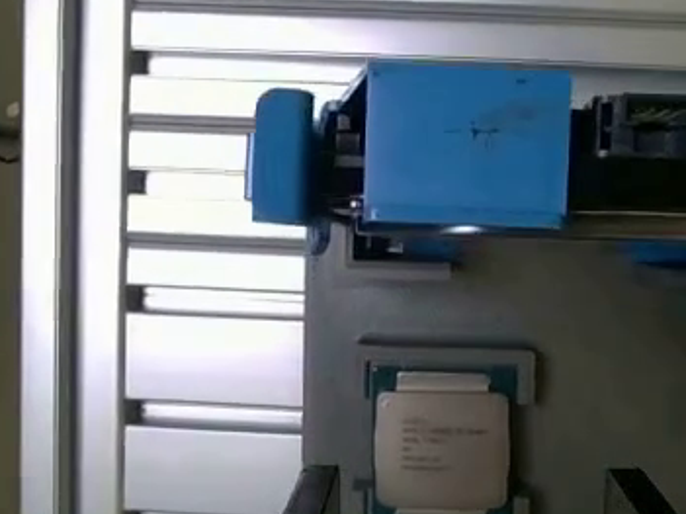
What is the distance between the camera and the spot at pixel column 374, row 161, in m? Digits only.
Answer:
0.097
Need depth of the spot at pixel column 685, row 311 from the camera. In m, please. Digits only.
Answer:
0.238
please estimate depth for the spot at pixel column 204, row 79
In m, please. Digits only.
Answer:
0.262
